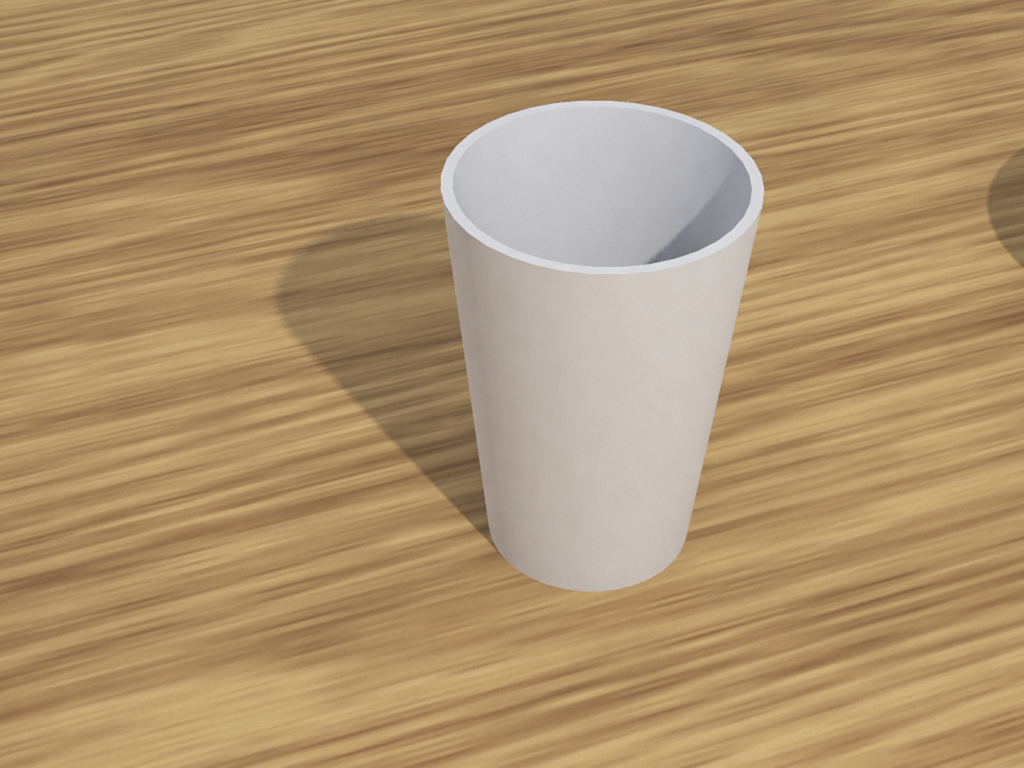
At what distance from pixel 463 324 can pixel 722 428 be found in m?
0.123

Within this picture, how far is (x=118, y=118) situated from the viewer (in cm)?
74.9

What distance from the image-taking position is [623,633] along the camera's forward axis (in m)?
0.537

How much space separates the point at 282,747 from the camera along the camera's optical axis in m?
0.505

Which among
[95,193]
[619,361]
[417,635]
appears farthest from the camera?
[95,193]

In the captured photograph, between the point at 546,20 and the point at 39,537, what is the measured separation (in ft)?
1.134

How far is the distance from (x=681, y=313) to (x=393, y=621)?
123 mm

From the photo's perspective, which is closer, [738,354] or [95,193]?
[738,354]

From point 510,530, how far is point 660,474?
0.160ft

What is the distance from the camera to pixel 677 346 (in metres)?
0.492

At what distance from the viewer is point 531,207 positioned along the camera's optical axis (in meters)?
0.542

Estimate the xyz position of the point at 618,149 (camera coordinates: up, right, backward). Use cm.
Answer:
(6.3, 2.9, -53.7)

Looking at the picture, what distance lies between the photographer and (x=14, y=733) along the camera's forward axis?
0.508 metres

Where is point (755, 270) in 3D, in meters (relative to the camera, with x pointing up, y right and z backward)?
(0.038, 0.082, -0.673)

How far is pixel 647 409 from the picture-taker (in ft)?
1.653

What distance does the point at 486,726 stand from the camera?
511 millimetres

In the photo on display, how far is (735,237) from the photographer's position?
482 millimetres

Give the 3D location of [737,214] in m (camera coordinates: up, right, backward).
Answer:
(0.044, 0.058, -0.514)

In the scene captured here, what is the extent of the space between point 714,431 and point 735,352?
41mm

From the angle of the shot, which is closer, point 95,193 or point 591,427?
point 591,427

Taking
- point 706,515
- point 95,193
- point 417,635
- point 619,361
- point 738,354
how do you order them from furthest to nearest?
1. point 95,193
2. point 738,354
3. point 706,515
4. point 417,635
5. point 619,361

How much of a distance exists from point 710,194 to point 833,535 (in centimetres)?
10.9

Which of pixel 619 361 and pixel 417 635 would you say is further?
pixel 417 635
